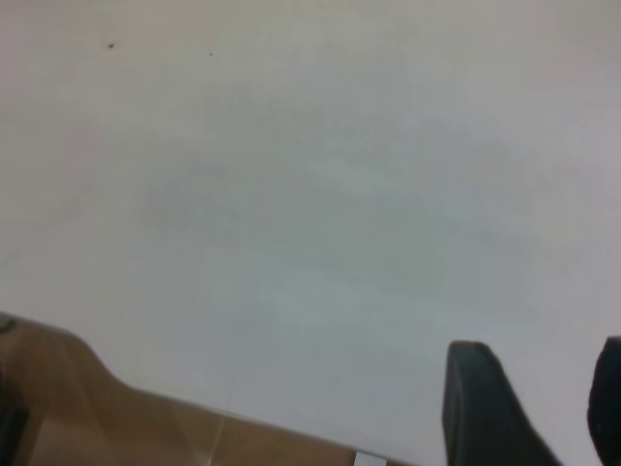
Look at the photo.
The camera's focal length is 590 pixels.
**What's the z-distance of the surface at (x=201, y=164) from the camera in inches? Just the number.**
18.6

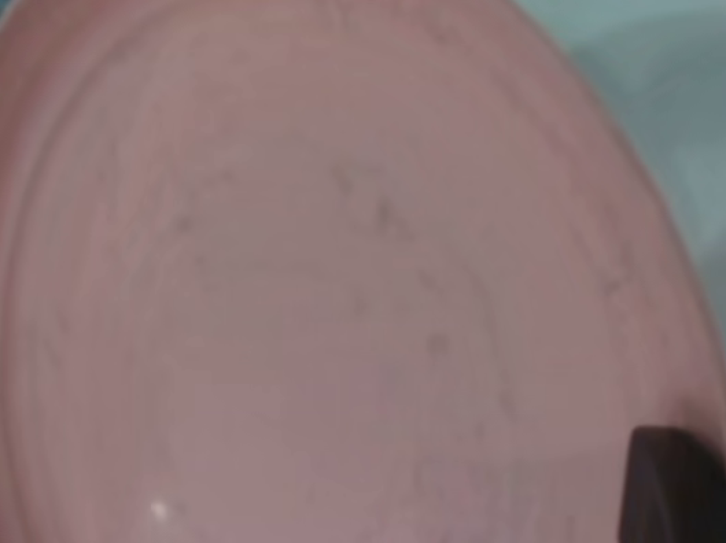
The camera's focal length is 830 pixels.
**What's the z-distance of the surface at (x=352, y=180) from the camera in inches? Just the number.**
6.4

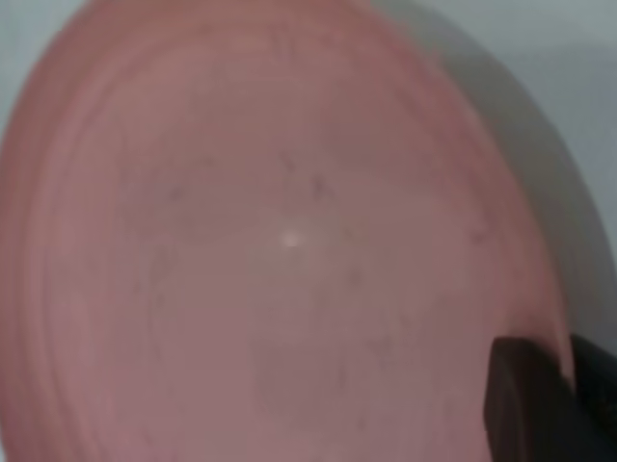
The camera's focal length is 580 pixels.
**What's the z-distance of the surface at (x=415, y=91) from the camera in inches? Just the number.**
5.5

